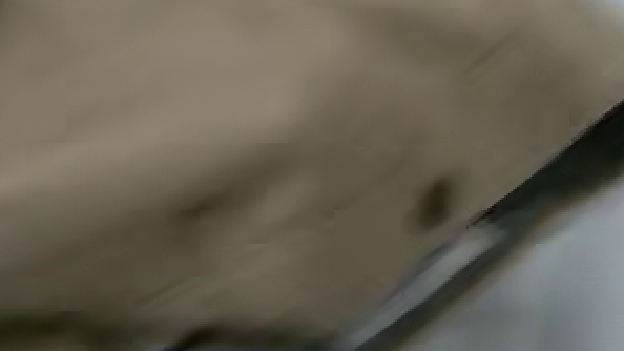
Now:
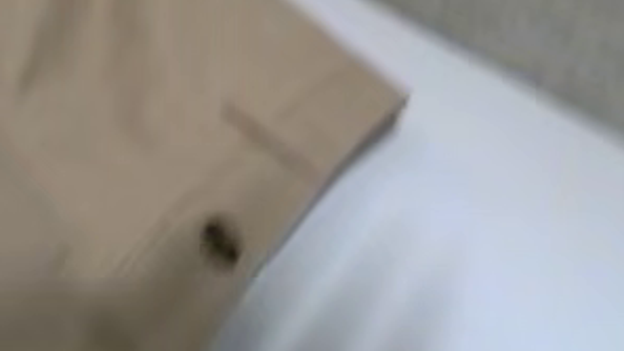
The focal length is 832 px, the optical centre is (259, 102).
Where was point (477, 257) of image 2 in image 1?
out of view
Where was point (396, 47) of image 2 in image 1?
out of view
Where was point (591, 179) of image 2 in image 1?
out of view
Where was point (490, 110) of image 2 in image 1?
out of view
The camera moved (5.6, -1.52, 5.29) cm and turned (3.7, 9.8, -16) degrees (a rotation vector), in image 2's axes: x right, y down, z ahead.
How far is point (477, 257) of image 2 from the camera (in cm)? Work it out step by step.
Match in image 1: out of view, so can't triangulate
Estimated depth ≈ 39.7 cm
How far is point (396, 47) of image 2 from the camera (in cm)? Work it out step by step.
Match in image 1: out of view, so can't triangulate
Estimated depth ≈ 61.1 cm
